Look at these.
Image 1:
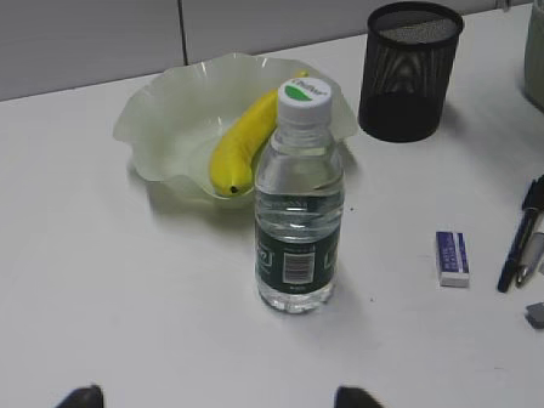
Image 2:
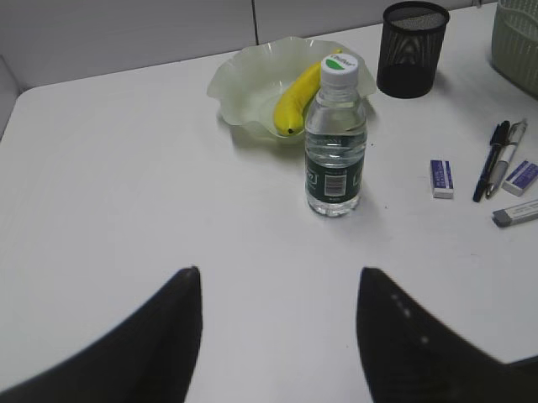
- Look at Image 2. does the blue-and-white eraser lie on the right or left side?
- right
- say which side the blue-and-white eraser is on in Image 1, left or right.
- right
